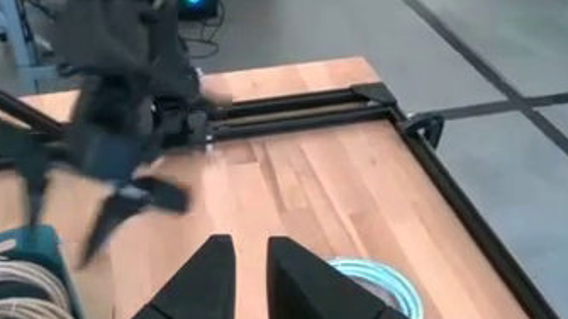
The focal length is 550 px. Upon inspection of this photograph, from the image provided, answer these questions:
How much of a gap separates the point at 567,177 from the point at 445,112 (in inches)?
20.25

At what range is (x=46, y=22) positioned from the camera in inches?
94.69

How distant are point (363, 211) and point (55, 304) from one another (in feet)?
1.443

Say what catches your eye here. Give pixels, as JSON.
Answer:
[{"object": "light blue cable coil", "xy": [384, 287]}]

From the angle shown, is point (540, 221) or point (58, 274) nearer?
point (58, 274)

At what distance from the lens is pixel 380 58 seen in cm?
273.8

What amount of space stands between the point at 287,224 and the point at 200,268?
687mm

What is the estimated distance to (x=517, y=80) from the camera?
8.752ft

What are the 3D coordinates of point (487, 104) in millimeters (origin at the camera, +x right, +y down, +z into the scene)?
(856, -235, 2511)

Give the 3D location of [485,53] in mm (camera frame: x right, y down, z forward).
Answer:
(959, -512, 2837)

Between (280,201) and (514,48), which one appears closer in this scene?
(280,201)

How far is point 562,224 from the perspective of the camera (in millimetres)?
1996

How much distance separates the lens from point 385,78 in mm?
2610

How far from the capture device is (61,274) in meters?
0.553

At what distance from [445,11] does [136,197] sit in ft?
9.788

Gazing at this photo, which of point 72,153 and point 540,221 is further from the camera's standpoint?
point 540,221

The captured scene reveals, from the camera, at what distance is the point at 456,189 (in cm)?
83.5

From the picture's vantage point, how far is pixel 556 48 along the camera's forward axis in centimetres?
291.7
